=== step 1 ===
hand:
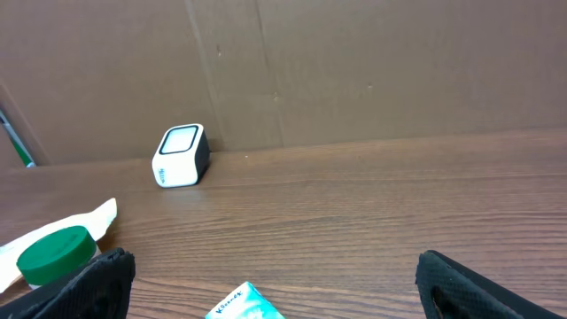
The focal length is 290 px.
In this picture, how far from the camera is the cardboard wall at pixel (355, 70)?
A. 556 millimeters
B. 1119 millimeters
A
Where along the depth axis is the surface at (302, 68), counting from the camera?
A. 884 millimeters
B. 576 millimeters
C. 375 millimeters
B
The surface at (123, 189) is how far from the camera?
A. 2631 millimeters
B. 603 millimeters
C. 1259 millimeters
B
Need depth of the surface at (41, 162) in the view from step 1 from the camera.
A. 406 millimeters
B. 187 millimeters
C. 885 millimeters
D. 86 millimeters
C
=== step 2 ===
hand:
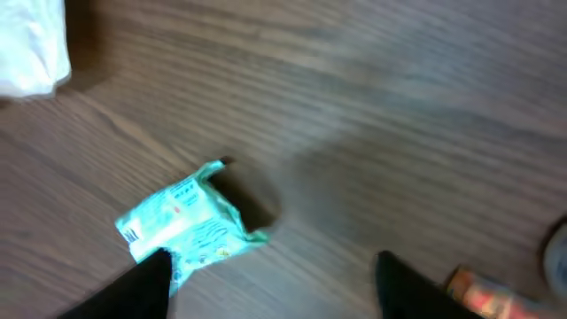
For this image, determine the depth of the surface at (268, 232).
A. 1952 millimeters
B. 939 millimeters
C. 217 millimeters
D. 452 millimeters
C
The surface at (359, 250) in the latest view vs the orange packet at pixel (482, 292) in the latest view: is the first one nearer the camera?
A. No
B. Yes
A
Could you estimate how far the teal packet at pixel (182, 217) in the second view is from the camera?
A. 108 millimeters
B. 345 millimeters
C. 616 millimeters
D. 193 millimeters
D
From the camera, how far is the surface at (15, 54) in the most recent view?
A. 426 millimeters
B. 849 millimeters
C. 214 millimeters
C
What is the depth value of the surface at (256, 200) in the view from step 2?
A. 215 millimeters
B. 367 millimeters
A
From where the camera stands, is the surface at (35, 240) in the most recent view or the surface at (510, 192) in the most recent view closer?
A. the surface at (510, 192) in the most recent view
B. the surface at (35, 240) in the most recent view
A
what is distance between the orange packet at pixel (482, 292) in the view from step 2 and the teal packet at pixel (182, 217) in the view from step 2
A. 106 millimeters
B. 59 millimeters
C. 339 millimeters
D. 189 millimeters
D
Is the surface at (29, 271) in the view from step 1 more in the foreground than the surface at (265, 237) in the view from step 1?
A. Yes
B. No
A
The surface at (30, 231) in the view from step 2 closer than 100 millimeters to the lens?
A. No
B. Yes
A
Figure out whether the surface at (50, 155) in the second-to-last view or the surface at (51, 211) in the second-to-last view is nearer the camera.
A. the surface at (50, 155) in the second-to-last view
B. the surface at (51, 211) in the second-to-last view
B
